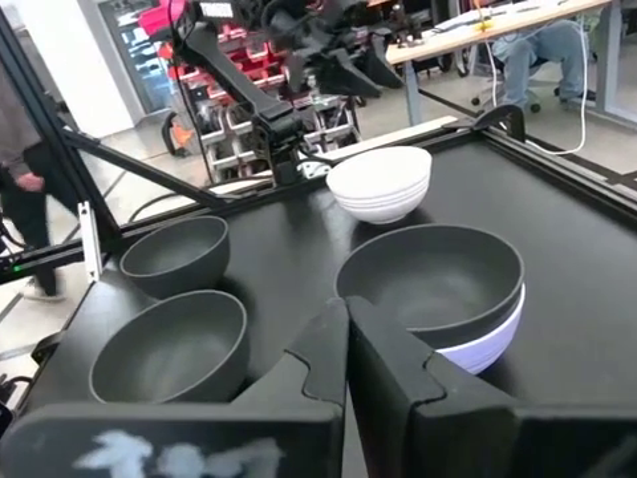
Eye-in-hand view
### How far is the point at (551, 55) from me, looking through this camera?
2.861 m

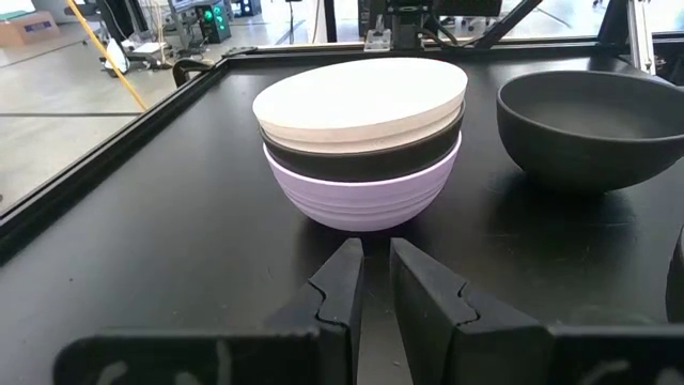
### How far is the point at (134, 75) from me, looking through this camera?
3.767 m

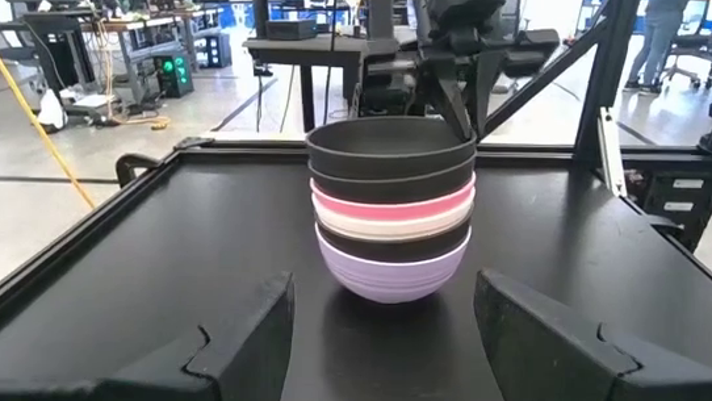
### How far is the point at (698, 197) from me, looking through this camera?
0.749 m

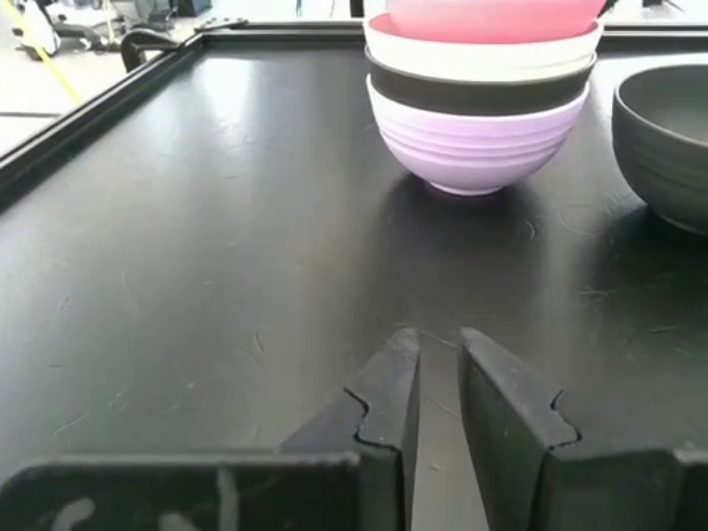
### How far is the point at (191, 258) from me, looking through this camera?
0.321 m

